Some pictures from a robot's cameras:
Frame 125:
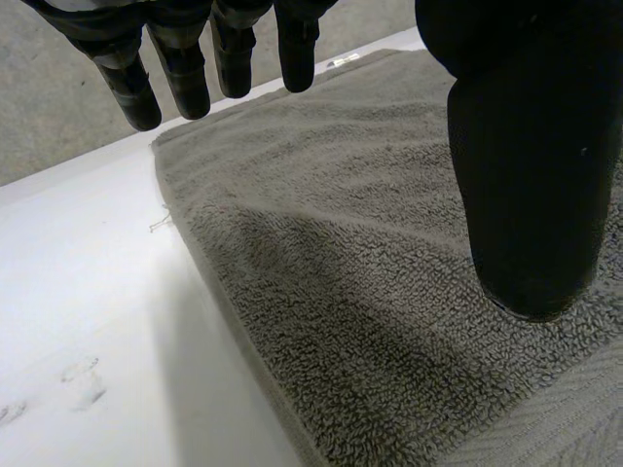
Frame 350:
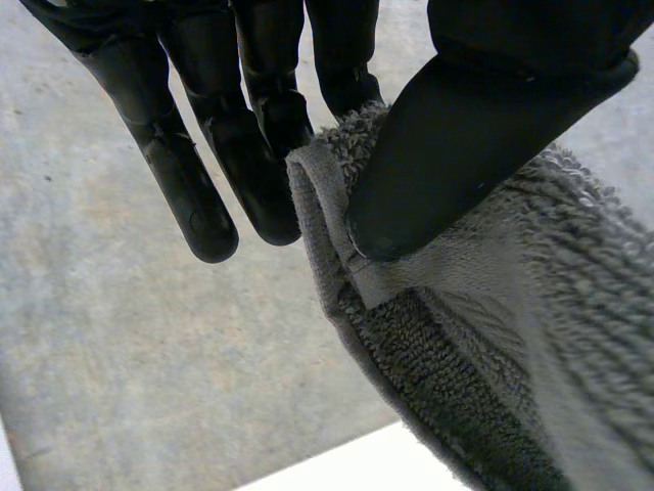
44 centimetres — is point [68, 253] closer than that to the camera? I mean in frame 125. Yes
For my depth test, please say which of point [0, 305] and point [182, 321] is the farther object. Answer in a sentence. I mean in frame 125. Point [0, 305] is more distant.
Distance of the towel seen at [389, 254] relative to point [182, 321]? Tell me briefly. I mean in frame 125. Around 10.9 centimetres, point to point.
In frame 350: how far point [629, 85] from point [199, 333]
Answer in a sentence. I get 83.5 centimetres.
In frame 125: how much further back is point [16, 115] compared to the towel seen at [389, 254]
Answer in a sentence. That's about 39.0 centimetres.
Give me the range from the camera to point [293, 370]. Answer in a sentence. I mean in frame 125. I'd say 14.9 centimetres.
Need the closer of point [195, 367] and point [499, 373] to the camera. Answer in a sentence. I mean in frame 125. Point [499, 373] is closer to the camera.
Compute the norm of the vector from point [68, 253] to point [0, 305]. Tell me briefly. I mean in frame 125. Just about 5.7 centimetres.
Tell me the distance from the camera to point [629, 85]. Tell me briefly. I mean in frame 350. About 70.8 centimetres from the camera.
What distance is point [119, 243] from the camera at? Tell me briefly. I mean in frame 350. Roughly 52.8 centimetres.
